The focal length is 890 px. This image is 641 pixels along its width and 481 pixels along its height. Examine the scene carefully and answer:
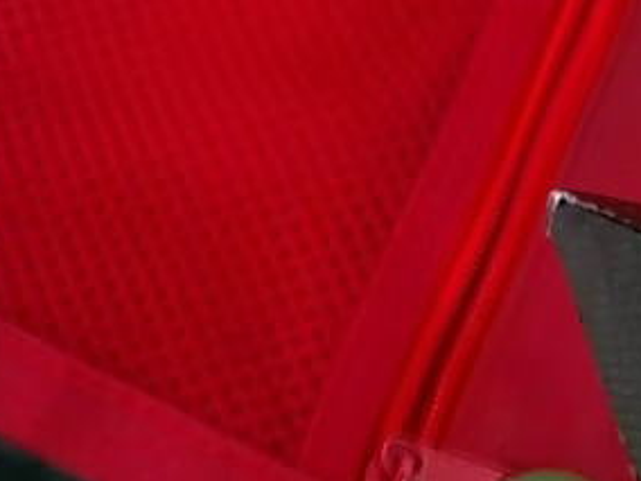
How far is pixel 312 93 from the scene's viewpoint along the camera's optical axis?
0.169 m

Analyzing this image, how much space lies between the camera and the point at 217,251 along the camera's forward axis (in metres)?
0.157

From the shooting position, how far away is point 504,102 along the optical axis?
0.580 ft

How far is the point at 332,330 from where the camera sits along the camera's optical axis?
157 millimetres

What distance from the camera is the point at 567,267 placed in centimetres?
10.7

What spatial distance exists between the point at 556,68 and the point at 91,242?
3.80 inches

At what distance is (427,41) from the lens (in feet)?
0.583

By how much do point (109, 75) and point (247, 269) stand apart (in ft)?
0.151

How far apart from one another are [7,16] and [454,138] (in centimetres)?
9.0

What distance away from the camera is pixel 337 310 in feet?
0.520

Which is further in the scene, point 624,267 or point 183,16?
point 183,16

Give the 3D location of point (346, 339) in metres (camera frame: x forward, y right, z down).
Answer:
(0.157, 0.004, 0.017)

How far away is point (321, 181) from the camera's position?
0.537ft

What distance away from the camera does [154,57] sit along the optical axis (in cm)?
16.7

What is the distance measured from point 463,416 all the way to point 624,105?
0.073 meters

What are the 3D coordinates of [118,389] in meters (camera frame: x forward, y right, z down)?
(0.147, -0.034, 0.025)

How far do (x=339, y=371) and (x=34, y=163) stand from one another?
66mm

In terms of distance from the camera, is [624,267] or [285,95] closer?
[624,267]

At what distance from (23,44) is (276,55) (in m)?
0.049

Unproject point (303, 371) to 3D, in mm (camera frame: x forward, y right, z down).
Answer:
(154, -3, 22)
